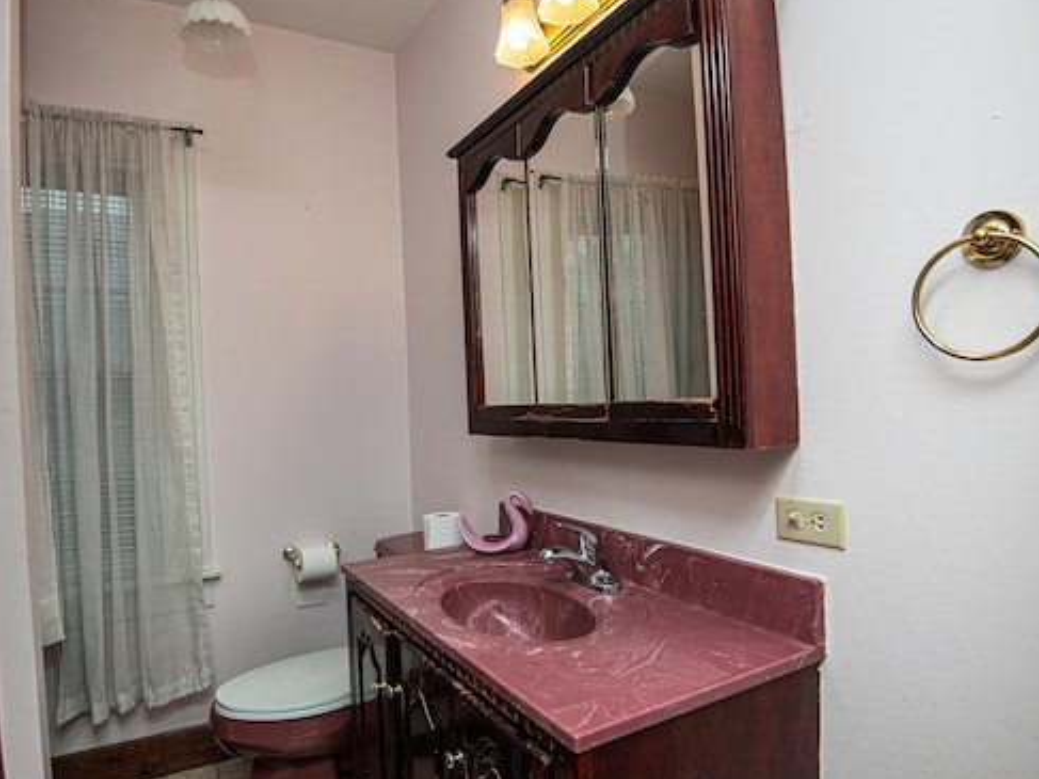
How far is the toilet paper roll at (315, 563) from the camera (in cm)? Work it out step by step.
Edge pixels: (295, 564), (340, 564)
Physical size ≈ 17.1 cm
Size in the image = 340 - 295 = 45 px
Focal length ≈ 610 px
Depth = focal length × physical size / size in the image = 610 × 17.1 / 45 = 231.8 cm
